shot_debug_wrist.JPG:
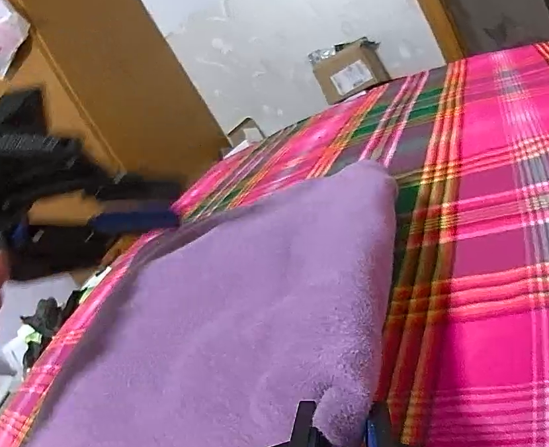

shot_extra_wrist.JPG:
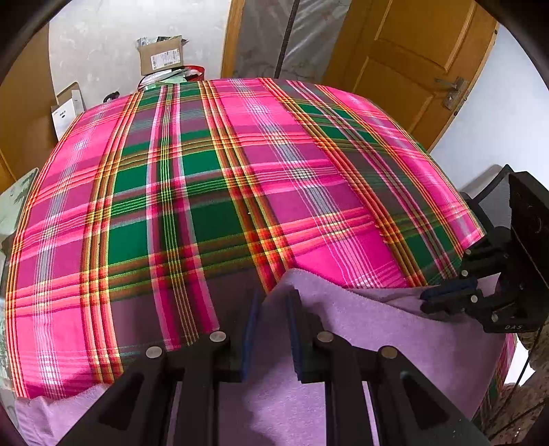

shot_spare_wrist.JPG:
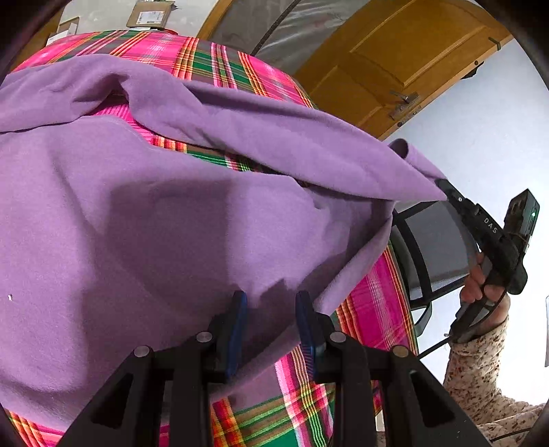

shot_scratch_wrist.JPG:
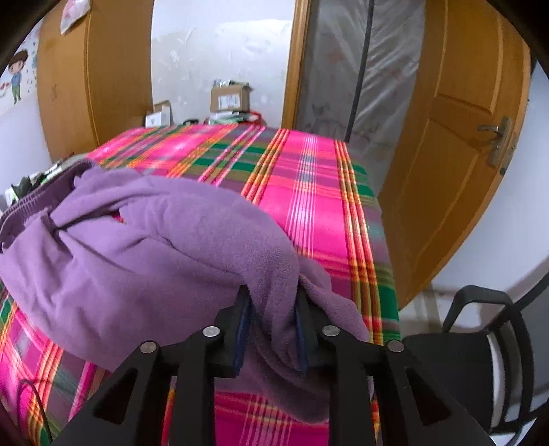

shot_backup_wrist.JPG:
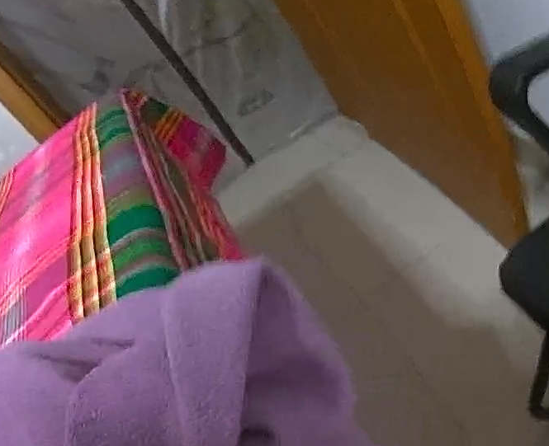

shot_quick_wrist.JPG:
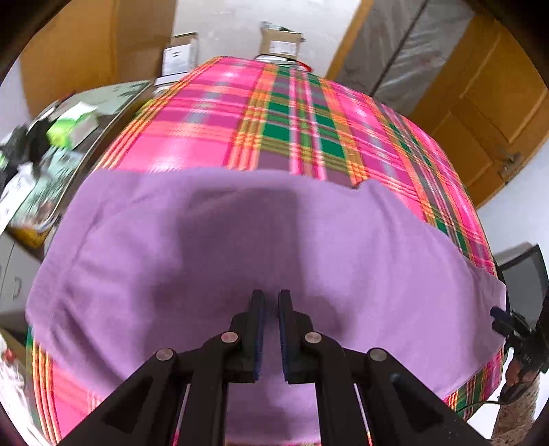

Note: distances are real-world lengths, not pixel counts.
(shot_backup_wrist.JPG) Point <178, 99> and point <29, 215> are 1.340 meters apart.
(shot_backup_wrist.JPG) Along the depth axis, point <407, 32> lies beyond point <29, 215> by 0.459 meters.
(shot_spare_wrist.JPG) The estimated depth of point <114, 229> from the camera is 0.097 meters.
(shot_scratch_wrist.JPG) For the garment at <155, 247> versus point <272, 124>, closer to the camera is the garment at <155, 247>.
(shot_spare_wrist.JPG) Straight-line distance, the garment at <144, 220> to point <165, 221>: 0.014 meters.
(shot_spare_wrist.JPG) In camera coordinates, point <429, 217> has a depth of 0.769 meters.
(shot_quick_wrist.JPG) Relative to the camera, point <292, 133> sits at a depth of 0.244 meters.
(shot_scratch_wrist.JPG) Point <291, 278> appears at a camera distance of 0.110 meters.
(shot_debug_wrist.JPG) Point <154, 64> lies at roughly 1.508 meters from the camera.
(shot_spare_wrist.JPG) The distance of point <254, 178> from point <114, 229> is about 0.112 meters.
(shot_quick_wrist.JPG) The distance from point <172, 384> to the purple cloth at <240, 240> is 0.093 meters.
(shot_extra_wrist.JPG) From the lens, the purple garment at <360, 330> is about 0.121 meters away.
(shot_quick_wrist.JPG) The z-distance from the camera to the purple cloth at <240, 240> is 0.133 meters.
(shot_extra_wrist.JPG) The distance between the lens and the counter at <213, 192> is 0.178 meters.
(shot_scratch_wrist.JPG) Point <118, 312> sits 0.114 meters from the camera.
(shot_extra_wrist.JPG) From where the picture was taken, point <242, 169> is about 0.198 meters away.
